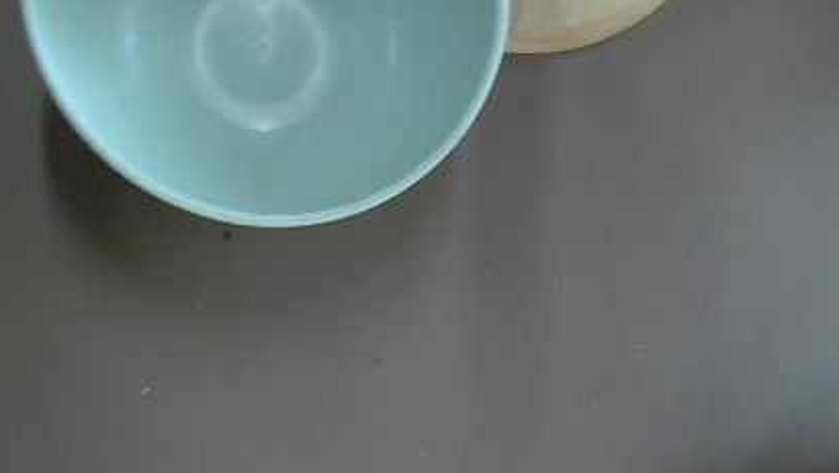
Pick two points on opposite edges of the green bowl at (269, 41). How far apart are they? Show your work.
True span: about 12.9 cm
Edges: (31, 46), (502, 46)
Span in the image = 502 - 31 = 471 px
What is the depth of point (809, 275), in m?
0.336
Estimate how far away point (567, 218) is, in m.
0.326
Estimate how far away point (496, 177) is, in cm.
32.4
